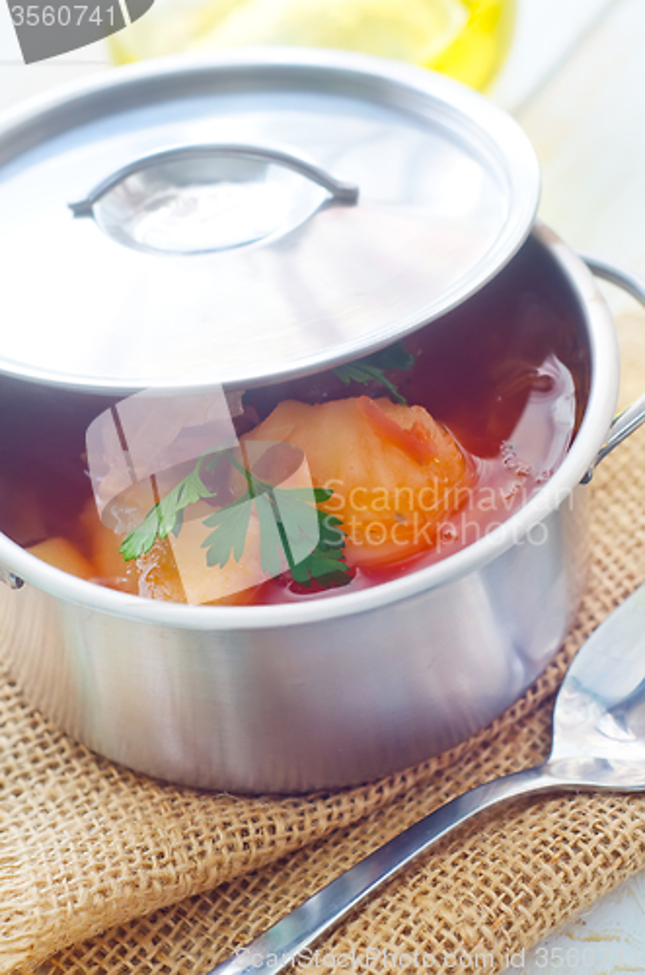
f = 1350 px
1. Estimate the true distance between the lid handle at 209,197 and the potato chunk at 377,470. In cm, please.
Roughly 7.1 cm in a straight line.
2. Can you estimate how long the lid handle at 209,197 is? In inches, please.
Maybe 2.3 in.
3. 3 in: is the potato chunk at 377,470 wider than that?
no
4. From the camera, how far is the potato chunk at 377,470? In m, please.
Maybe 0.249 m.
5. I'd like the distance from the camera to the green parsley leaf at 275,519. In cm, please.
It's roughly 24.6 cm from the lens.
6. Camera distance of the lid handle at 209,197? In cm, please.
The lid handle at 209,197 sits about 27.7 cm away.
